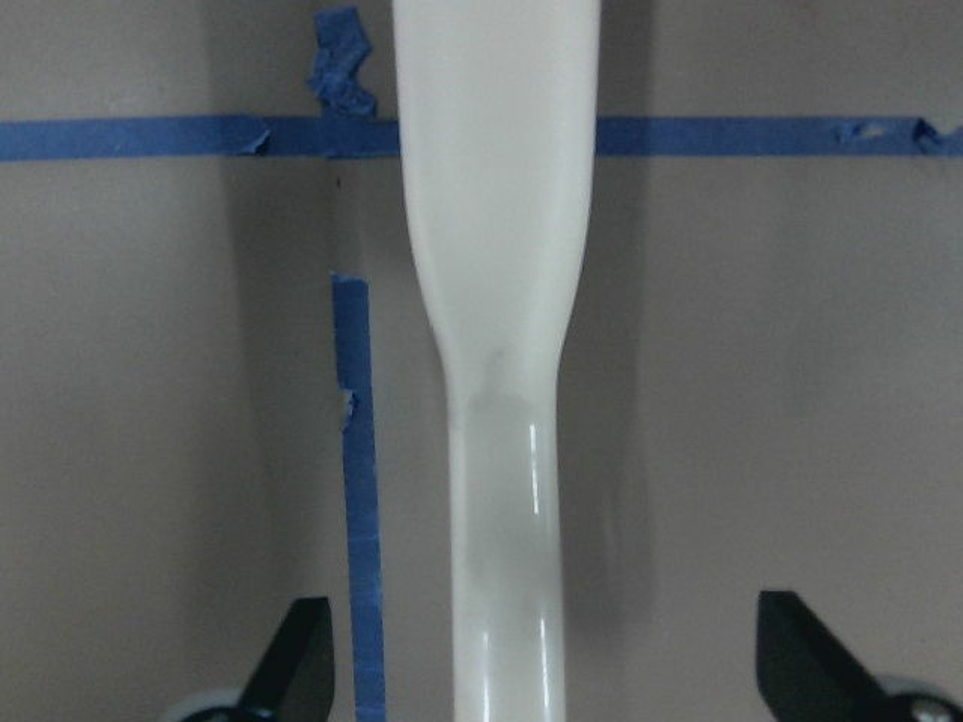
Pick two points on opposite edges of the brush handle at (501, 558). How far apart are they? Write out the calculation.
Actual span: about 2.4 cm
Opposite edges: (451, 559), (558, 557)
Span in pixels = sqrt((558 - 451)^2 + (559 - 557)^2) = 107 px
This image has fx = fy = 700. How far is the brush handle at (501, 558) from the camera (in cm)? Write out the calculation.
Depth = focal length * actual span / span in pixels = 700 * 2.4 / 107 = 15.7 cm
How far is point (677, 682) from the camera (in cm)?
23.3
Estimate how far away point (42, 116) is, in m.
0.181
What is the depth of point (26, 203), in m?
0.187
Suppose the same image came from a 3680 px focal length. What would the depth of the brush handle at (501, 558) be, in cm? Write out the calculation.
Depth = focal length * actual span / span in pixels = 3680 * 2.4 / 107 = 82.5 cm
